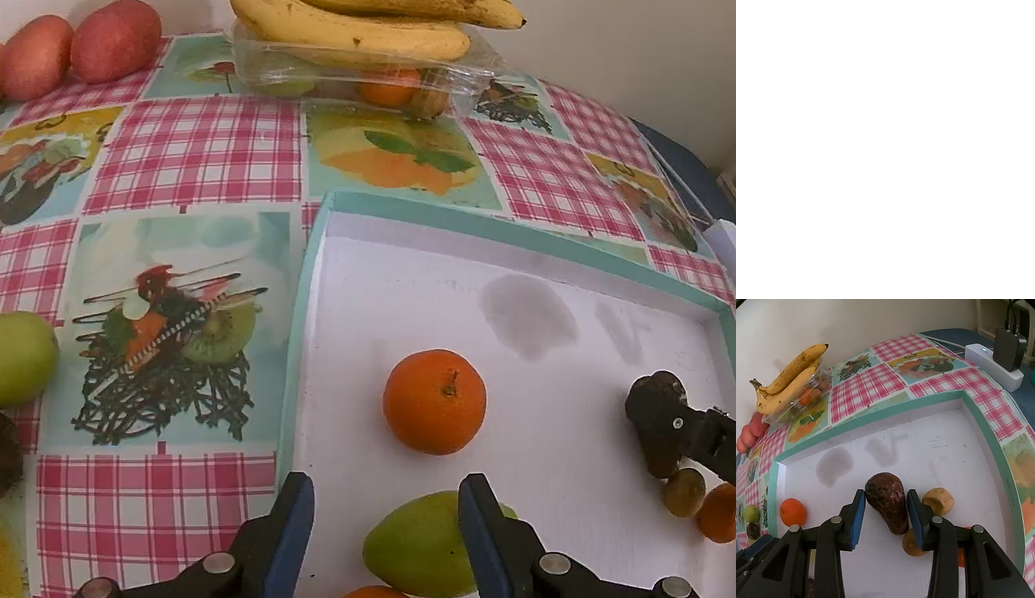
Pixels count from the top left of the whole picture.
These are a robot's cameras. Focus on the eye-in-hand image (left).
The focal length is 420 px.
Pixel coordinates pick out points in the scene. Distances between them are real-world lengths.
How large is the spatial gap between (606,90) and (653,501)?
465 millimetres

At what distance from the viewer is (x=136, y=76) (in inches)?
10.96

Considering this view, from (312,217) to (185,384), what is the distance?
10.3 centimetres

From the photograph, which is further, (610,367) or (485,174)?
(485,174)

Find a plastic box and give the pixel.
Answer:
(464, 79)

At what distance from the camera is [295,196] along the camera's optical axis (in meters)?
0.217

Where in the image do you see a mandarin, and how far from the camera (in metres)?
[433,400], 0.140 metres

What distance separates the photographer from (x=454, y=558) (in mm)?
106

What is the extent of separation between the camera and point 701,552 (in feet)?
0.504

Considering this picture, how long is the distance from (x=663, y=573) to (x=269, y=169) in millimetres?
309

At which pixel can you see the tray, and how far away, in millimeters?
(513, 234), 205 millimeters

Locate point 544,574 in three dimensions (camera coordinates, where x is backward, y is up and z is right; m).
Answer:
(-0.063, -0.052, 0.034)

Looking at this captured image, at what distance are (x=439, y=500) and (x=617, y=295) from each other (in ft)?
0.617

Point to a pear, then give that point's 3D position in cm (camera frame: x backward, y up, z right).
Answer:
[420,544], at (-11.1, -7.4, 1.6)

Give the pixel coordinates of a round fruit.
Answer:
[6,358]

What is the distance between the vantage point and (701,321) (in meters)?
0.247

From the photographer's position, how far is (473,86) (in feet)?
0.824

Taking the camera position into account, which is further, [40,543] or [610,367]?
[610,367]

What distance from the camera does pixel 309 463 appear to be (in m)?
0.149

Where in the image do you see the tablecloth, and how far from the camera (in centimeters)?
(157, 178), 21.0 centimeters

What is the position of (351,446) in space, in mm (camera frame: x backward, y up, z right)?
(-156, -57, -6)

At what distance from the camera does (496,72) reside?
24.1 cm

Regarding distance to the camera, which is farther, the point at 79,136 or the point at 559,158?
the point at 559,158
